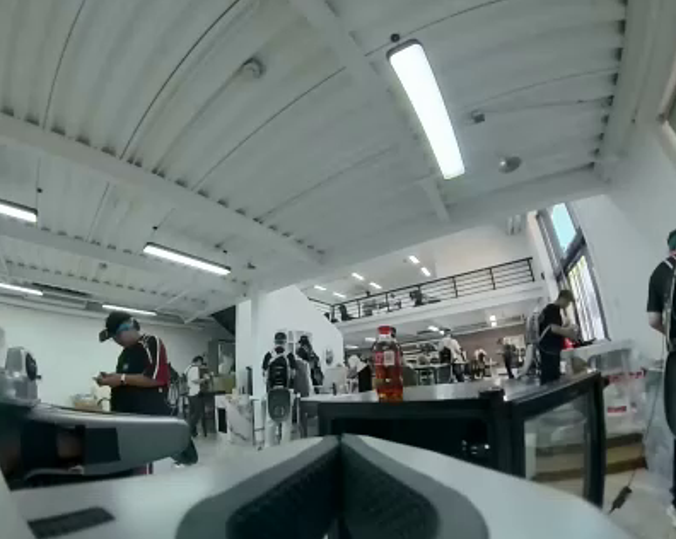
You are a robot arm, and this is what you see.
How far is the red bottle at (388, 367) from me, looking through this camera?
Answer: 52 centimeters
Guess how far point (244, 123) is from the lens.
Answer: 175 centimeters
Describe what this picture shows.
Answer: A wide-angle view past gripper fingers shows a bright white workshop-like room with several people standing around, a bottle on a dark surface, and a railed upper level in the background.
From this vantage point, how far off is point (355, 127)?
Answer: 189 centimeters
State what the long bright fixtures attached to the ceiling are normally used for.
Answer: Lighting the room.
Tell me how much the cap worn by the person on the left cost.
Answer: Can't tell its price from the photo.
